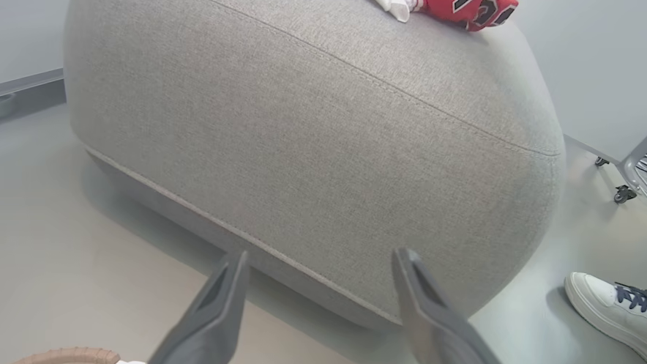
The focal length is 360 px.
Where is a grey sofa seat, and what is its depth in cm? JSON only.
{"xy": [331, 132], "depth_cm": 29.7}
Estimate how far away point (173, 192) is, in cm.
40.2
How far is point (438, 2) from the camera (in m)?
0.367
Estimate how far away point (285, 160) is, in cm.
32.3
